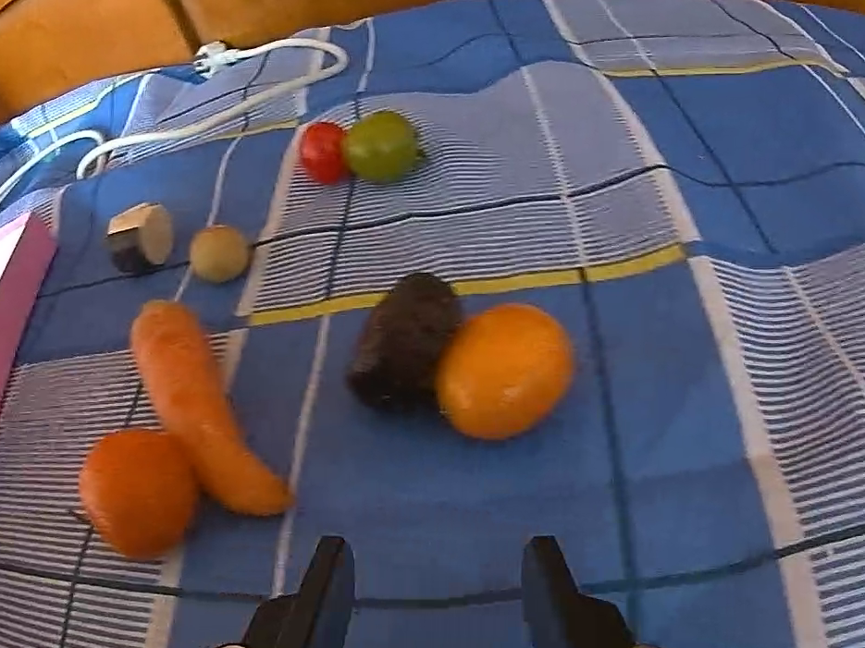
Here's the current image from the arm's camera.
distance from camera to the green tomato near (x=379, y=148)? I'd say 230 millimeters.
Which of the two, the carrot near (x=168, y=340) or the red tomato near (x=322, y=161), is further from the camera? It would be the red tomato.
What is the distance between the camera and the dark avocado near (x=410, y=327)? Close to 151 millimeters.
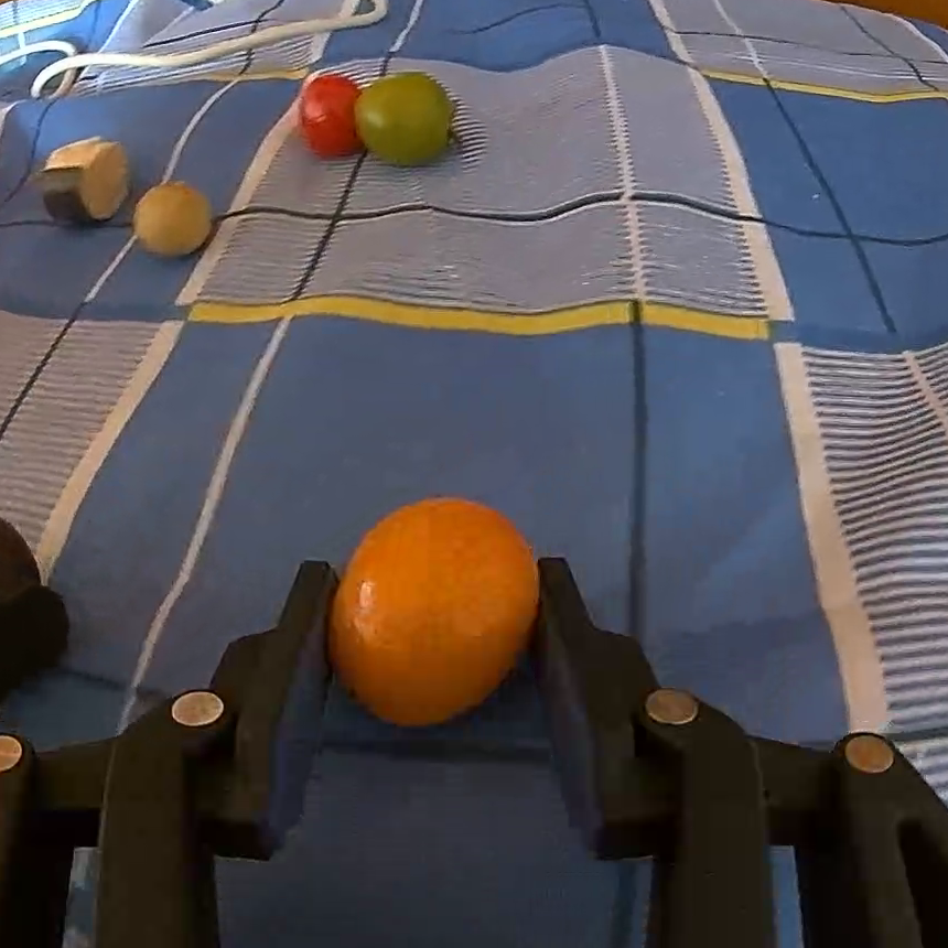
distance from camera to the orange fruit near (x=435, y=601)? I'd say 98 millimeters.
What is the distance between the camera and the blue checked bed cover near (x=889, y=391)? Close to 142 millimeters.
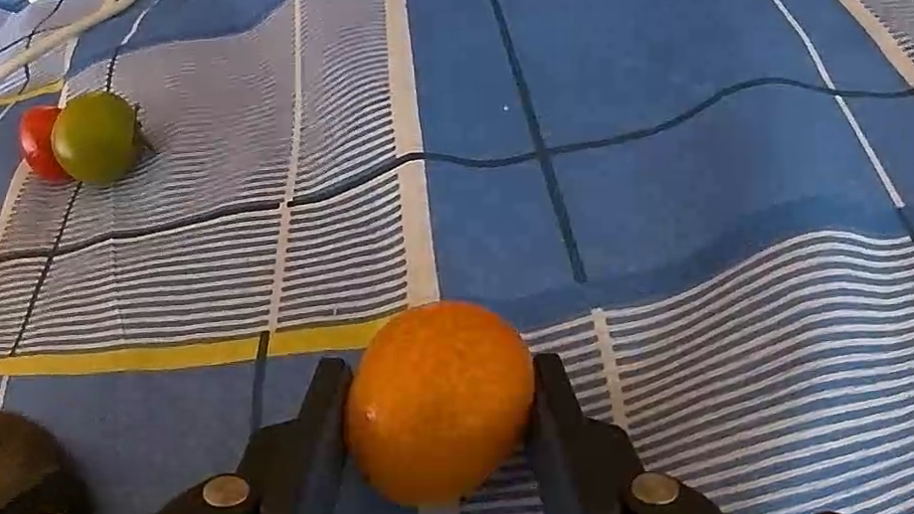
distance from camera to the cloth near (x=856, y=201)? I'd say 129 millimeters.
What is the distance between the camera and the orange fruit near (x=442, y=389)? Close to 99 millimeters.
